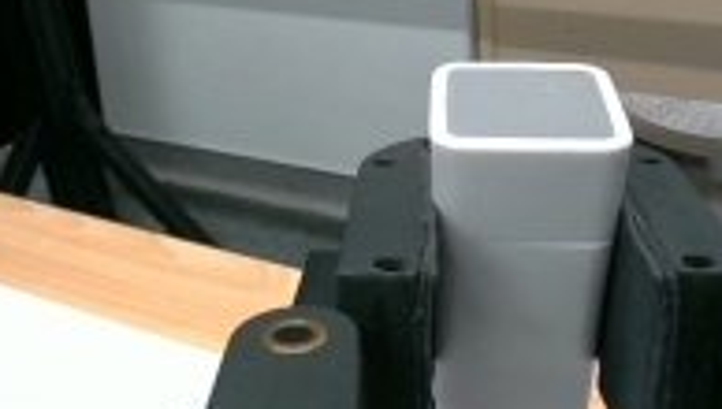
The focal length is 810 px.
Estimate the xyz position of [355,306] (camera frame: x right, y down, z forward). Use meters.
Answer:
(0.000, 0.010, 0.080)

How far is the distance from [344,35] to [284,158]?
34.1 cm

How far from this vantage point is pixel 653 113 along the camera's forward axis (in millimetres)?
1711

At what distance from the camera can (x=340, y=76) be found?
1.568 m

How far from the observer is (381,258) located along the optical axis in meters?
0.082

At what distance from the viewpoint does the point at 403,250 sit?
83 mm

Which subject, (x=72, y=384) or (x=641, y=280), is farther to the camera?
(x=72, y=384)

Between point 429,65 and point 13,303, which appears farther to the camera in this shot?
point 429,65

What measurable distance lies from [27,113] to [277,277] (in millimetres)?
1212

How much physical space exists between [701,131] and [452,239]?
1.706 metres

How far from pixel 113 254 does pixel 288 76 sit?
1.136m

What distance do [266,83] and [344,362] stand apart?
1623mm

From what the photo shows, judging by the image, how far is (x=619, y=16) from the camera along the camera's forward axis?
1.265 meters

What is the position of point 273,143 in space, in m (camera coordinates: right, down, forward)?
(-0.181, -0.132, 1.736)

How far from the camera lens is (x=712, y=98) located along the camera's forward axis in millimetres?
1258

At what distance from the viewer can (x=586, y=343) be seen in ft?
0.316

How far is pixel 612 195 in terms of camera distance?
8.8 cm

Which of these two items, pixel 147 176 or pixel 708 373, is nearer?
pixel 708 373

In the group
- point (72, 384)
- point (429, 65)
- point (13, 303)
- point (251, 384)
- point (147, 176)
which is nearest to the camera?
point (251, 384)

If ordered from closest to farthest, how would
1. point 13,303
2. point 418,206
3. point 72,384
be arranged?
1. point 418,206
2. point 72,384
3. point 13,303

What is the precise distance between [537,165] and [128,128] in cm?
192.3

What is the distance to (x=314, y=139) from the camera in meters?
1.677

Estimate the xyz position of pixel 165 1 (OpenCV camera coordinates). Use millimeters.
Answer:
(-397, -418, 1685)
